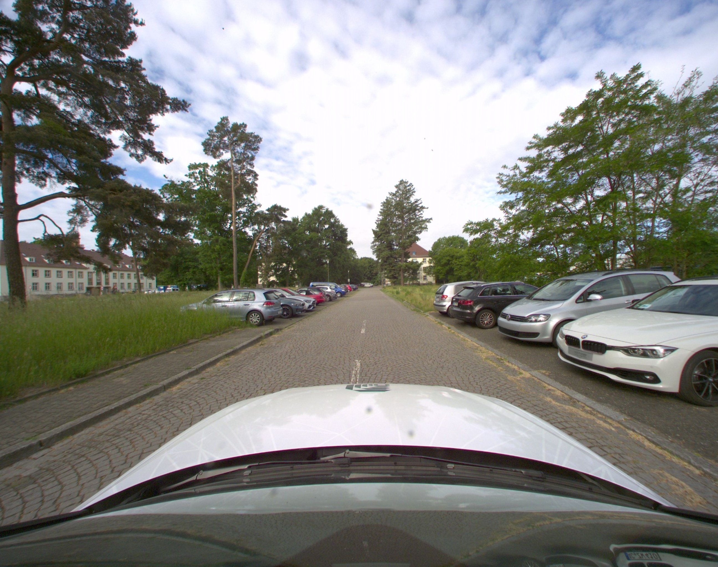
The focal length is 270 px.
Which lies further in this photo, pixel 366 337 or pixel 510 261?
pixel 510 261

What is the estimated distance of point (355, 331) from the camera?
8.64m

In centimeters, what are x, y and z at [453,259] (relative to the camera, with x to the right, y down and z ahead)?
(2564, -648, 7745)

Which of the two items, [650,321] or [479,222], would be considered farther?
[479,222]

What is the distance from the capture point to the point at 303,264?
239ft

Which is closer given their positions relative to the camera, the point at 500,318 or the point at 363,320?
the point at 500,318

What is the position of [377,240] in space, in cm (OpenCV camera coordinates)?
(393, -1148, 7563)

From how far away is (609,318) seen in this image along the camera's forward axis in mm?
4078

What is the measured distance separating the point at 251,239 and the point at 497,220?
54438 mm

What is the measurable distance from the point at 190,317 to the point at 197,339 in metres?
0.98

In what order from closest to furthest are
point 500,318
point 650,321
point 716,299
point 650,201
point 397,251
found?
point 650,321 < point 716,299 < point 500,318 < point 650,201 < point 397,251

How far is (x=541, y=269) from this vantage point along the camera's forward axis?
13.9 meters

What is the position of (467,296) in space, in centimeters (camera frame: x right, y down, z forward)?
(335, 47, 869)

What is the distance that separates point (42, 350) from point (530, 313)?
30.3ft

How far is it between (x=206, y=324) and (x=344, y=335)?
14.0 feet

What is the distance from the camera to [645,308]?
4324 mm

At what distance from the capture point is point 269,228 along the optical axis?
5811cm

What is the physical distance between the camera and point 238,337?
788 cm

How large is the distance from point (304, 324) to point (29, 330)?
7214 millimetres

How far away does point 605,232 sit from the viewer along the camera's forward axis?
10546 millimetres

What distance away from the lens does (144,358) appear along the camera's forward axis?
552cm

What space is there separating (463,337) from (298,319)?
7715 mm

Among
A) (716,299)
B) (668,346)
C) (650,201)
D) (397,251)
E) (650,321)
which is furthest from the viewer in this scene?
(397,251)
